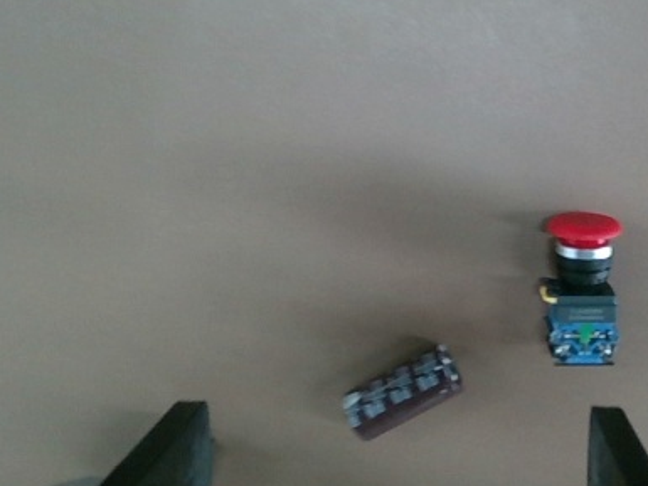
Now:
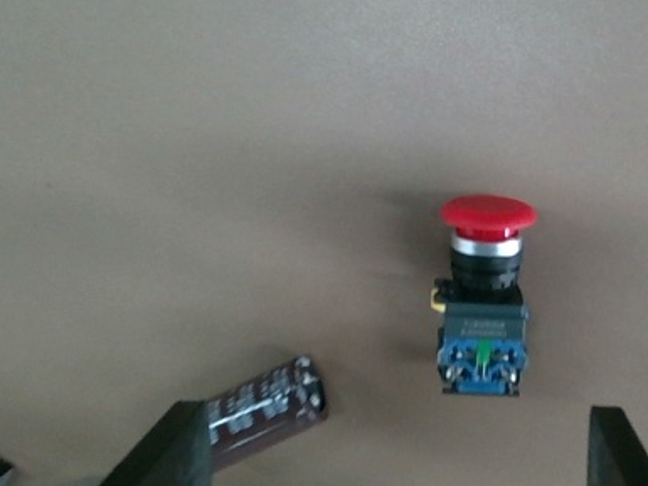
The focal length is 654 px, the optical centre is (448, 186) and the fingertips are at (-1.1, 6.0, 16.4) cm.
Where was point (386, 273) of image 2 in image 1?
[502, 275]
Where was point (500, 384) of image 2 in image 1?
[599, 356]
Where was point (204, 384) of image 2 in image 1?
[362, 367]
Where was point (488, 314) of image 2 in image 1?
[589, 304]
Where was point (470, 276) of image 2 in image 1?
[573, 275]
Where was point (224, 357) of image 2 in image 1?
[377, 346]
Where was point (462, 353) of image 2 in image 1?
[569, 334]
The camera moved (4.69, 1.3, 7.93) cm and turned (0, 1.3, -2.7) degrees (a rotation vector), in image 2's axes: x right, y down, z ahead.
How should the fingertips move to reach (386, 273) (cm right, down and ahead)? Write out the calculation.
In image 1: (502, 275)
Lens distortion: small
With the camera's turn undone = (502, 275) rotated by (0, -1.3, 2.7) degrees = (483, 277)
Shift in x = 483 - 386 = 97 px
Pixels from centre = 483 - 448 = 35 px
Depth = (focal length × move right - pixels from centre × move ahead) / shift = (654 × 4.69 - 35 × 7.93) / 97 = (3067.26 - 277.55) / 97 = 2789.71 / 97 = 28.8 cm
Right of the camera = (x - centre x) × depth / focal length = (386 - 448) × 28.8 / 654 = -2.7 cm
Down from the camera = (y - centre y) × depth / focal length = (273 - 186) × 28.8 / 654 = 3.8 cm
From the fingertips = (right, down, depth) - fingertips = (-2.7, 3.8, 28.8) - (-1.1, 6.0, 16.4) = (-1.6, -2.2, 12.4) cm
Is that point where the fingertips would close? no
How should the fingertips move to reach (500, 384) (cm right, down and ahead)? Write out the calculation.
In image 1: (599, 356)
Lens distortion: small
With the camera's turn undone = (599, 356) rotated by (0, -1.3, 2.7) degrees = (575, 362)
Shift in x = 575 - 500 = 75 px
Pixels from centre = 575 - 448 = 127 px
Depth = (focal length × move right - pixels from centre × move ahead) / shift = (654 × 4.69 - 127 × 7.93) / 75 = (3067.26 - 1007.11) / 75 = 2060.15 / 75 = 27.5 cm
Right of the camera = (x - centre x) × depth / focal length = (500 - 448) × 27.5 / 654 = 2.2 cm
Down from the camera = (y - centre y) × depth / focal length = (384 - 186) × 27.5 / 654 = 8.3 cm
From the fingertips = (right, down, depth) - fingertips = (2.2, 8.3, 27.5) - (-1.1, 6.0, 16.4) = (3.3, 2.3, 11.1) cm
Is that point where the fingertips would close? no
